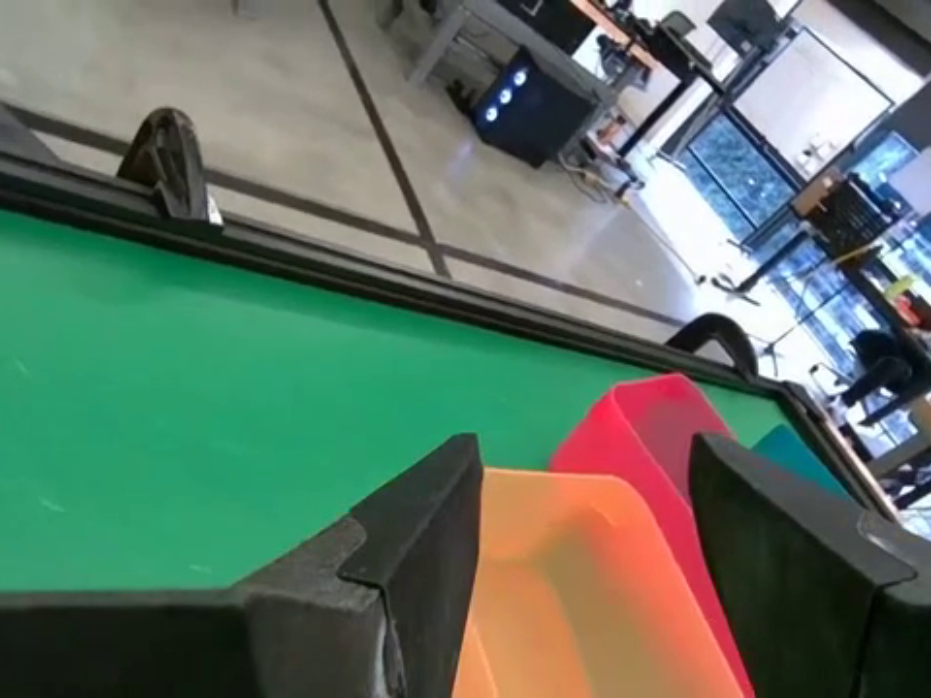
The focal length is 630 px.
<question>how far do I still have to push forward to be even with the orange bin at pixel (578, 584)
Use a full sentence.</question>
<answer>Moving straight along its axis, the tool tip reaches the level of the orange bin at pixel (578, 584) after 0.174 m.</answer>
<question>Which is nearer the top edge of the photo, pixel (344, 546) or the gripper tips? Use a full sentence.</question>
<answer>The gripper tips are nearer the top of the photo than pixel (344, 546).</answer>
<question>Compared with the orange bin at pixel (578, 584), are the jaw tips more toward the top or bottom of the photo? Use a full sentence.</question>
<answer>The jaw tips are closer to the top edge than the orange bin at pixel (578, 584).</answer>
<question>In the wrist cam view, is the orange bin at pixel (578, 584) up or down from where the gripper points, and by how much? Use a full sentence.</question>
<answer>Looking through the wrist camera, the vertical separation between the gripper's forward line and the orange bin at pixel (578, 584) is 0.171 m down.</answer>
